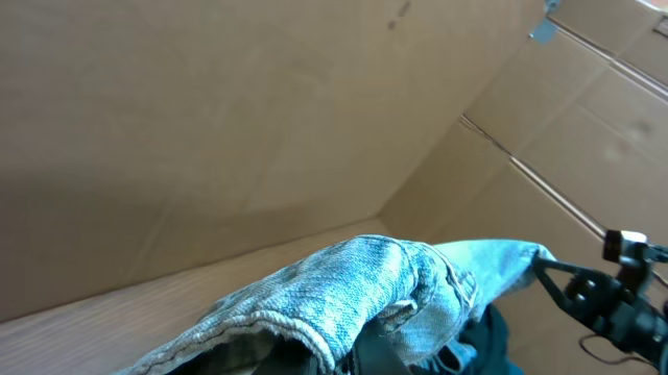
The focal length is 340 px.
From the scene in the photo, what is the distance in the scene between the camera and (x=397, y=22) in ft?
1.443

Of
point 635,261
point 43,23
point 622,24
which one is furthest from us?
point 622,24

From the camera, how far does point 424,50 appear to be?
1.796ft

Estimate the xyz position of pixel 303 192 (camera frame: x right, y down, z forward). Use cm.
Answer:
(-6.1, 0.7, 65.1)

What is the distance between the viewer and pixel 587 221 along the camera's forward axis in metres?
0.871

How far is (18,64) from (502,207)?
1038 millimetres

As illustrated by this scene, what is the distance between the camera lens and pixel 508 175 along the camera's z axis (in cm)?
95.9

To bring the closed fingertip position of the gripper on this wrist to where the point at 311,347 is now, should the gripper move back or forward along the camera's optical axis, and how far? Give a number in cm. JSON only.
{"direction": "back", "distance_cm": 3.2}

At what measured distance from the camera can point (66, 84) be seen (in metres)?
0.245

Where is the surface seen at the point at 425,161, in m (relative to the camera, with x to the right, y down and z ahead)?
(0.287, -0.084, 1.078)

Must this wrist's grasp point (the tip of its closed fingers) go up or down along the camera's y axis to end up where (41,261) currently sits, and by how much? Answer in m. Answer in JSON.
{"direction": "down", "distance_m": 0.047}

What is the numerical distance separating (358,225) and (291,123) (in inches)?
25.25

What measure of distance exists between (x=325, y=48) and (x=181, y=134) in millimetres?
184

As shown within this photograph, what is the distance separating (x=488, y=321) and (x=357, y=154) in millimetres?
635

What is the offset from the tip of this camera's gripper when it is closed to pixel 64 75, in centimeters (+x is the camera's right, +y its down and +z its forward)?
(-19.2, -11.4, 14.4)

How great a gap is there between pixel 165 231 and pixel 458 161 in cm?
83.6

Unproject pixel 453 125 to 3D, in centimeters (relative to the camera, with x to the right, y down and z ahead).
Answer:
(35.0, -18.6, 100.0)

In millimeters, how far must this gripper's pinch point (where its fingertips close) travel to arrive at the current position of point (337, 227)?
880

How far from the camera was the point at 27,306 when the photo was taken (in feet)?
1.333

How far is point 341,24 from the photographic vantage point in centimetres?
37.4

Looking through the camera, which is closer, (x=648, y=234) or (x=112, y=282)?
(x=112, y=282)

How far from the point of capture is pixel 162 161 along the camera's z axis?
0.364 meters

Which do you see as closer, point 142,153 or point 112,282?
point 142,153

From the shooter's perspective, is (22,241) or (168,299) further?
(168,299)

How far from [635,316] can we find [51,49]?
0.613 metres

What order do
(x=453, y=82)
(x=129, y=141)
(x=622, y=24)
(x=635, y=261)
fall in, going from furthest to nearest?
(x=622, y=24)
(x=453, y=82)
(x=635, y=261)
(x=129, y=141)

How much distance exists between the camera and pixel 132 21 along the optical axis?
23.9 cm
